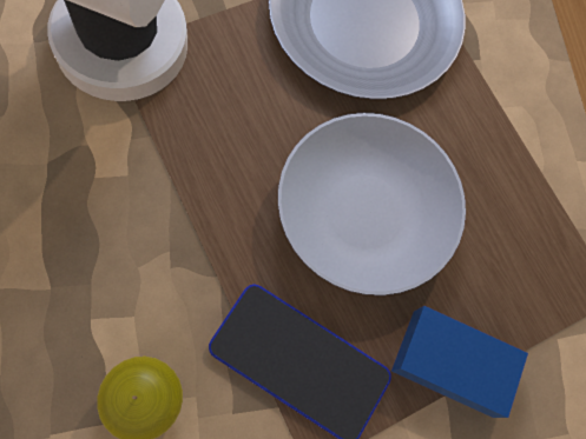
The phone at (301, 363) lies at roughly 59.1 centimetres from the camera.
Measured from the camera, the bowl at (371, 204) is 64.6 centimetres away.
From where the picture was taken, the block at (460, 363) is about 57.8 centimetres away.
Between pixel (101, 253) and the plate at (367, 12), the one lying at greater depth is the plate at (367, 12).
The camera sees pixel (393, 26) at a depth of 70.7 centimetres.
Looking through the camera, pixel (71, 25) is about 63.4 centimetres away.
